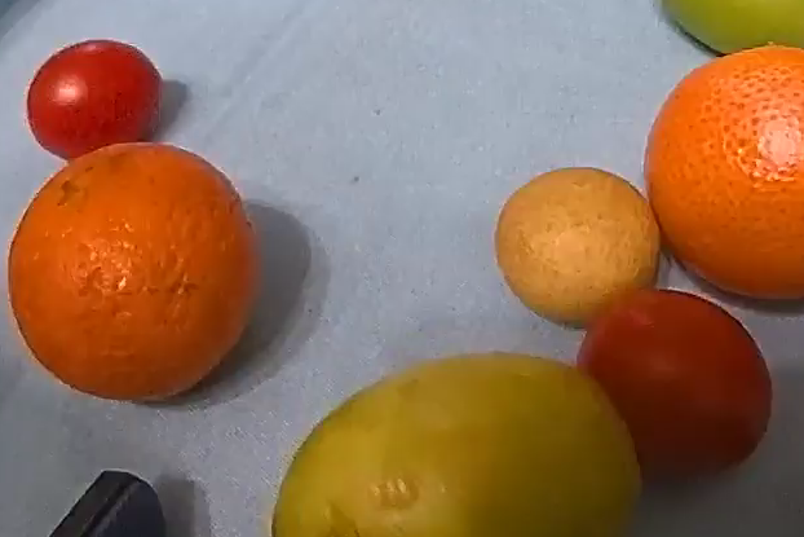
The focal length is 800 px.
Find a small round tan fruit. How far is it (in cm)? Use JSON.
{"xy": [577, 237], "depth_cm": 12.1}
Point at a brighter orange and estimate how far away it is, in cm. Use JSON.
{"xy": [778, 155], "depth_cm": 11.4}
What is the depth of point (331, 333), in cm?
13.0
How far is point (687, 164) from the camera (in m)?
0.121
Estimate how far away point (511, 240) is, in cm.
12.7
